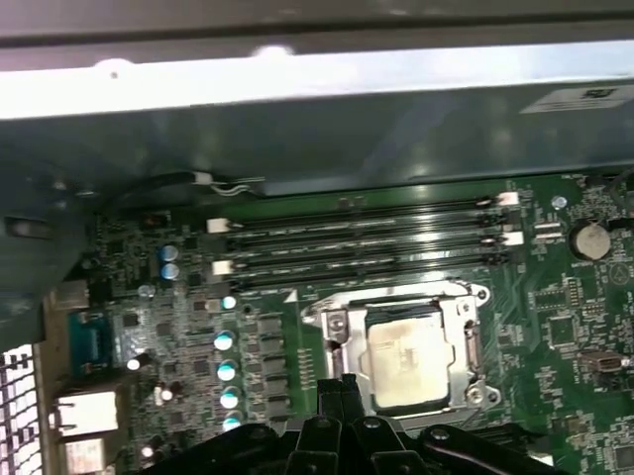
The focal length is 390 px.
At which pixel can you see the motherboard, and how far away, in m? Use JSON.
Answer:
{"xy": [555, 327], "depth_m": 0.218}

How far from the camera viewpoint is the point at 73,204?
14.5 centimetres

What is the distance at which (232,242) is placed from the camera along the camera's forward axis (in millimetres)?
192

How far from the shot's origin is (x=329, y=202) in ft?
0.682

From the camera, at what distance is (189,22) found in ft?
0.186

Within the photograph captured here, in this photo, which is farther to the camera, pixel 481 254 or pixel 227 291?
pixel 481 254

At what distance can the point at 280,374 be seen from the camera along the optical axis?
0.200 metres

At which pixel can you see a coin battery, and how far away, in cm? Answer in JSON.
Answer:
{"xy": [590, 237], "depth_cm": 21.5}

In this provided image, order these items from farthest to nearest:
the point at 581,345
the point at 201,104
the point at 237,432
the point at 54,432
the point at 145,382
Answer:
the point at 581,345, the point at 145,382, the point at 54,432, the point at 237,432, the point at 201,104

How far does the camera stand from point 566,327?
218mm

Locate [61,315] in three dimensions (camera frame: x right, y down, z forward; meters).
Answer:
(-0.116, 0.034, 0.179)

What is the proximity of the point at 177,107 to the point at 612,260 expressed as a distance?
25.4 cm

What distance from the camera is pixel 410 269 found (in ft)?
0.688

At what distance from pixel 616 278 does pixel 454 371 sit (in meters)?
0.112

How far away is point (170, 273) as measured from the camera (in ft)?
0.631

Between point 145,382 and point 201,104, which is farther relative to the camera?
point 145,382

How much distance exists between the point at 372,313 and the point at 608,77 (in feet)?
0.510

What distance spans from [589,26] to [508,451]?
0.312 ft

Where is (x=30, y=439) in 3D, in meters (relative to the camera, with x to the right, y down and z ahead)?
(-0.112, 0.078, 0.153)
